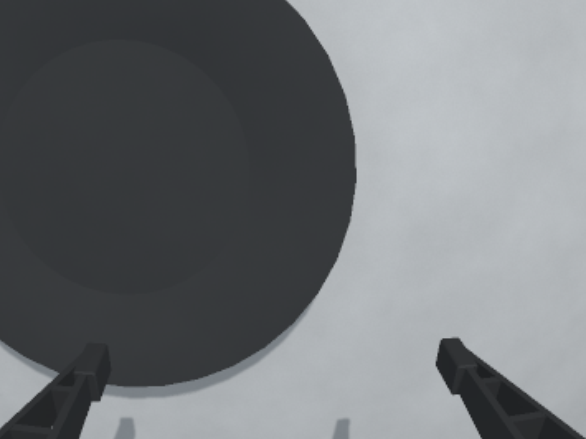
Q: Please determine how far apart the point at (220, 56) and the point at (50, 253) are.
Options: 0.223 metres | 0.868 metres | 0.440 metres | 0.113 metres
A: 0.113 metres
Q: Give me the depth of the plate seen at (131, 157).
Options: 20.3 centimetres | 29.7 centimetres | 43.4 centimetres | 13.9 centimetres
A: 20.3 centimetres
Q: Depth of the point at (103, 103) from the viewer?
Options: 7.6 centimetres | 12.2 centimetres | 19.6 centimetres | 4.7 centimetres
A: 19.6 centimetres
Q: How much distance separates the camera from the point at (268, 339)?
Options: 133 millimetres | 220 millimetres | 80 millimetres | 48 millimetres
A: 220 millimetres
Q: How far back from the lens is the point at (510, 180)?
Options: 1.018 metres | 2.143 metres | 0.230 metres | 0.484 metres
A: 0.230 metres
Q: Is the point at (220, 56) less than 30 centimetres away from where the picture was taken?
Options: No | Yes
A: Yes
